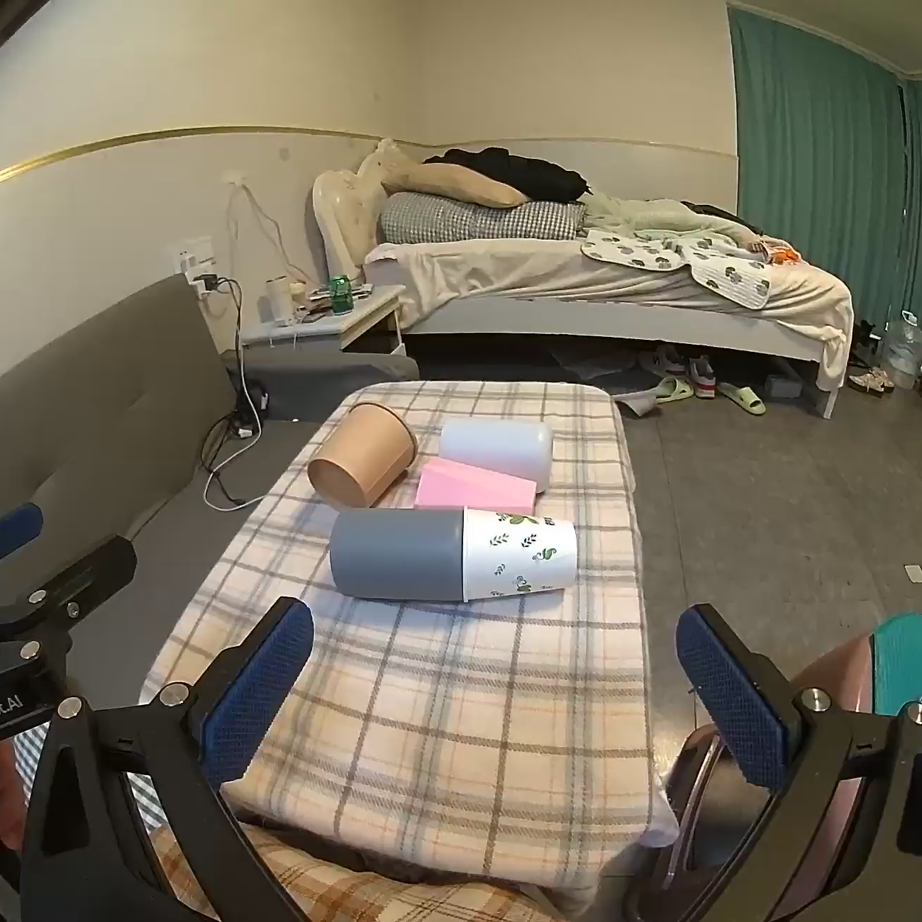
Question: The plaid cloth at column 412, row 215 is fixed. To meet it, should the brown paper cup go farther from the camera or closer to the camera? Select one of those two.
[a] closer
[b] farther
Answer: b

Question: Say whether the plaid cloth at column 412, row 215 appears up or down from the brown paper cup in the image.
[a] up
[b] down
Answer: a

